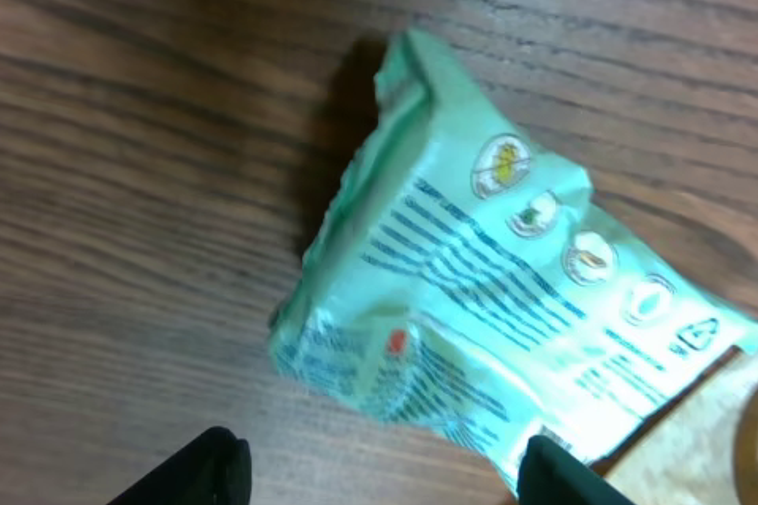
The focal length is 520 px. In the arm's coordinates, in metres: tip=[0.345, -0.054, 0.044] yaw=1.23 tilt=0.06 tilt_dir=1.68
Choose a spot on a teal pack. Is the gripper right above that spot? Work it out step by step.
Teal pack: at (489, 320)
Going straight down, the gripper lands at: (371, 389)
Gap right in the picture ≈ 0.026 m
Gap up in the picture ≈ 0.014 m
Picture right, in the arm's axes = (cos(yaw), sin(yaw)) = (cos(1.23), sin(1.23)) = (0.334, 0.942)
Picture up, in the arm's axes = (-sin(yaw), cos(yaw)) = (-0.942, 0.334)
Move = gap right × picture right + gap up × picture up = 0.026 × (0.334, 0.942) + 0.014 × (-0.942, 0.334) = (-0.005, 0.029) m
New position = tip + move = (0.345, -0.054) + (-0.005, 0.029) = (0.340, -0.025) m
Length of the move = √((-0.005)² + 0.029²) = 0.029 m
Lined up (within 0.02 m)? 0.029 ≥ 0.02, so no
